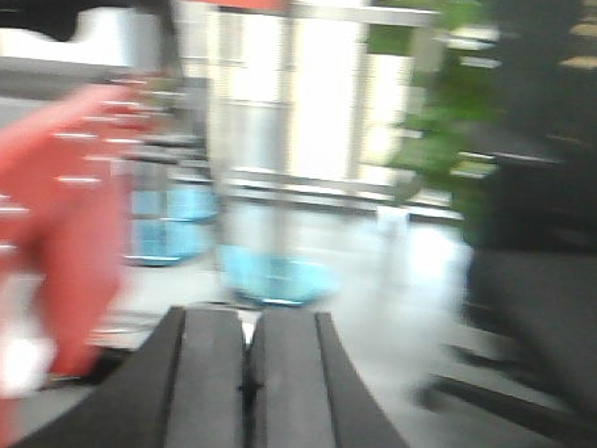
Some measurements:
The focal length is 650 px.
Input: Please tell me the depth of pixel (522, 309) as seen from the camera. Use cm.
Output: About 107.2 cm
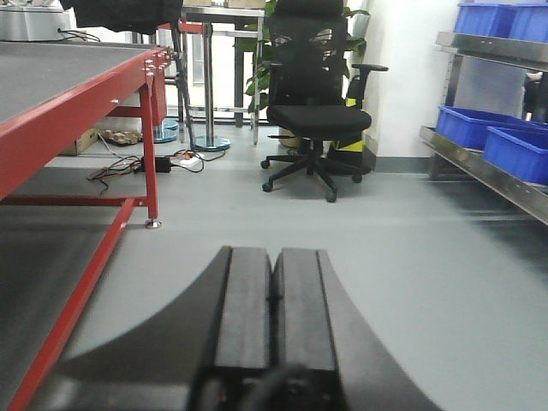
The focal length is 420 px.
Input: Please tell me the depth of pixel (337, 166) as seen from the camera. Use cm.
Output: About 262.0 cm
